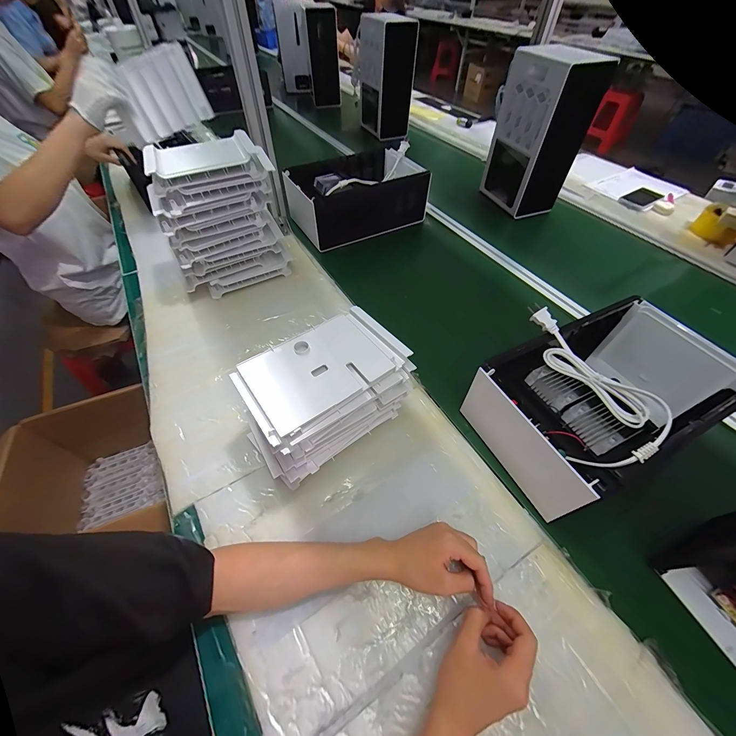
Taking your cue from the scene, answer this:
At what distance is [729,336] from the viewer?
0.70 m

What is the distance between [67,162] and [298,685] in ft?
3.55

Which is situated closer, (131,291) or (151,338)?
(151,338)

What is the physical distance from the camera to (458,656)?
31.5cm

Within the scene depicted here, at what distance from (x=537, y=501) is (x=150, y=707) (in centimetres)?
49.4

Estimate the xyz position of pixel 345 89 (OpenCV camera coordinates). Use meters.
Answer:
(-0.119, -1.445, 1.615)

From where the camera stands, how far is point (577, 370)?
45.0 centimetres

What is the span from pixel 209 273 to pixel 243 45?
42.8 centimetres

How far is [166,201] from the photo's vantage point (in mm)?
555

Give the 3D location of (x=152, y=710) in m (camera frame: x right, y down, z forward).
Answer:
(-0.204, 0.325, 0.295)

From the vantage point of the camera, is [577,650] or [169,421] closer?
[577,650]

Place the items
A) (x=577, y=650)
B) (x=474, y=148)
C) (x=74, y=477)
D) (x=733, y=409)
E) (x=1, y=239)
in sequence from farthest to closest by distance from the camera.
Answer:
(x=474, y=148) → (x=74, y=477) → (x=1, y=239) → (x=733, y=409) → (x=577, y=650)

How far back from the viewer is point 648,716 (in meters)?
0.32

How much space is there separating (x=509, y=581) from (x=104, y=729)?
410 millimetres

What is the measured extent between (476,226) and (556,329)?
781 mm

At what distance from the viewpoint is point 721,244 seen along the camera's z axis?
85.7cm

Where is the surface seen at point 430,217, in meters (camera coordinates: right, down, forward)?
(0.187, -0.446, 0.925)

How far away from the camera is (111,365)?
1407mm

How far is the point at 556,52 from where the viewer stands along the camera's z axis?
70.8 cm

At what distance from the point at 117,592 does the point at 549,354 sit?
557 mm

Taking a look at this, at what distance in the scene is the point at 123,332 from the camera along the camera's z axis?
1.06m

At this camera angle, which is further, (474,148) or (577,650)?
(474,148)

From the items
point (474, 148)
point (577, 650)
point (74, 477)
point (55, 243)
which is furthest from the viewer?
point (474, 148)
